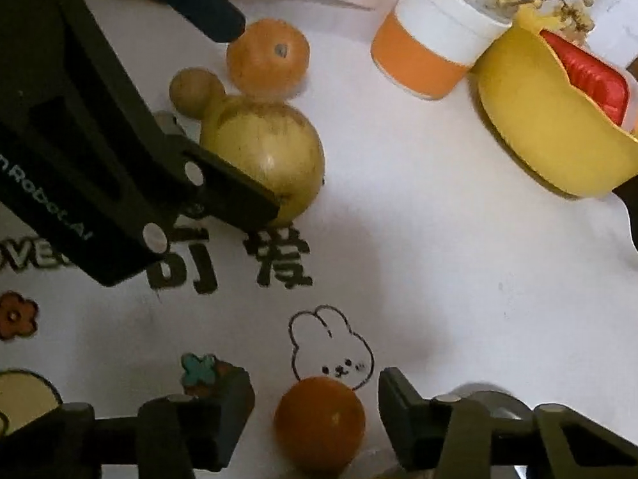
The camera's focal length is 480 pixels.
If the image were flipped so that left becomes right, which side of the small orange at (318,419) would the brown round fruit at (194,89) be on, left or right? Right.
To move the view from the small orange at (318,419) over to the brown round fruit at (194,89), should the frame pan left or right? Left.
